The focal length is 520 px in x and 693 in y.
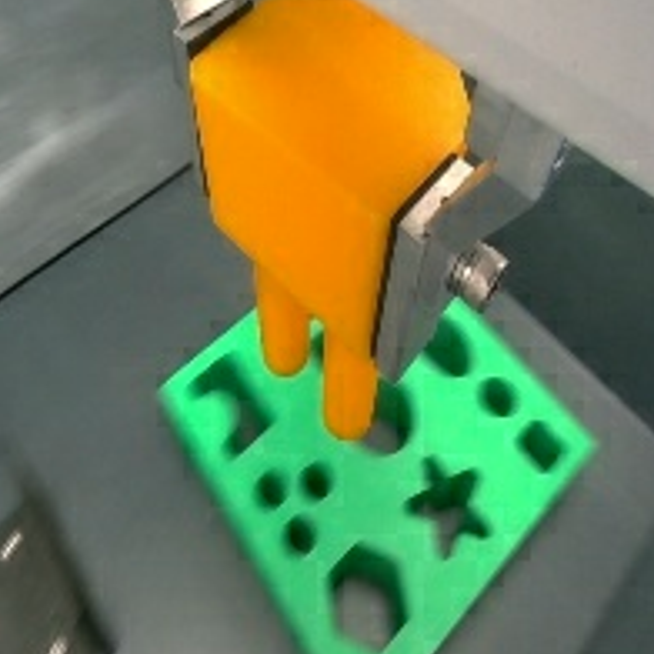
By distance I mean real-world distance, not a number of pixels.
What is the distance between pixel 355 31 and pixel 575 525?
370 millimetres

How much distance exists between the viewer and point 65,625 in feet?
1.139

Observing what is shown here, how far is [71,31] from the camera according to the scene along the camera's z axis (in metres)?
0.494

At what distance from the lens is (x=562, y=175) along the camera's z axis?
1.455 feet

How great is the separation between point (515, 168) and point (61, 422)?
16.81 inches

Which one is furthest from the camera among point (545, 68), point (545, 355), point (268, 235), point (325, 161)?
point (545, 355)

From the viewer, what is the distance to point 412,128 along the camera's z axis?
122mm

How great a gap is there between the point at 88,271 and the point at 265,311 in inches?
14.88

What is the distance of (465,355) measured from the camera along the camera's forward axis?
1.407ft

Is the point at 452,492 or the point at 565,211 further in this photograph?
the point at 565,211

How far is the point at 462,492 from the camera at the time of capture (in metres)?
0.394

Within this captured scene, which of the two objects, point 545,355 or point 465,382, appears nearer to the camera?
point 465,382

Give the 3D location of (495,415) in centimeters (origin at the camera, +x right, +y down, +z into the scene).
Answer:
(13.5, 5.4, 43.1)

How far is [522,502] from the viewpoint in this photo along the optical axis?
1.197 feet

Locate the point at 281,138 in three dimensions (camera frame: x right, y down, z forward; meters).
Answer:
(-0.011, -0.033, 0.122)

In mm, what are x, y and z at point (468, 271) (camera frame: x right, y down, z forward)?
(32, -9, 120)

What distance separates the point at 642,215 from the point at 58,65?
52.0cm

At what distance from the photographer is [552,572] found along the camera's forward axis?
39.4 centimetres

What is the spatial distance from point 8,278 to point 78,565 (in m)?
0.236

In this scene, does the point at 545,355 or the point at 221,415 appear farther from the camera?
the point at 545,355

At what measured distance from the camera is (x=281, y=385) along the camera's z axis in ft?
1.300

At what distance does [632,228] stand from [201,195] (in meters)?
0.396

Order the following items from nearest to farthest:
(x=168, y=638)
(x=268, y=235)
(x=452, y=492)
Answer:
(x=268, y=235), (x=168, y=638), (x=452, y=492)
